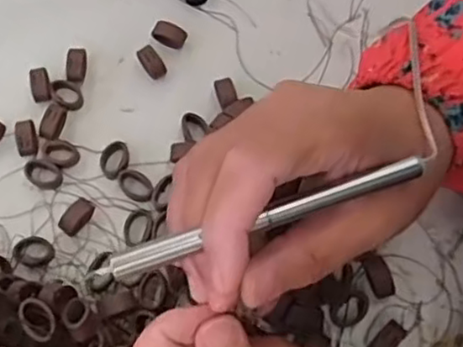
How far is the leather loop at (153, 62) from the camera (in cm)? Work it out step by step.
Edges: (142, 47), (162, 78)
Real size ≈ 2.2 cm
Apparent size = √((162 - 142)² + (78 - 47)²) = 37 px
Focal length ≈ 670 px
Depth = focal length · real size / apparent size = 670 · 2.2 / 37 = 39.8 cm
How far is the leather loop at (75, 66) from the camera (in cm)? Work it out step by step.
Edges: (77, 48), (75, 84)
Real size ≈ 2.2 cm
Apparent size = √((77 - 75)² + (84 - 48)²) = 36 px
Depth = focal length · real size / apparent size = 670 · 2.2 / 36 = 40.9 cm
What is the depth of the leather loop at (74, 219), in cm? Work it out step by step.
Edges: (90, 201), (62, 231)
Real size ≈ 2.3 cm
Apparent size = √((90 - 62)² + (231 - 201)²) = 41 px
Depth = focal length · real size / apparent size = 670 · 2.3 / 41 = 37.6 cm
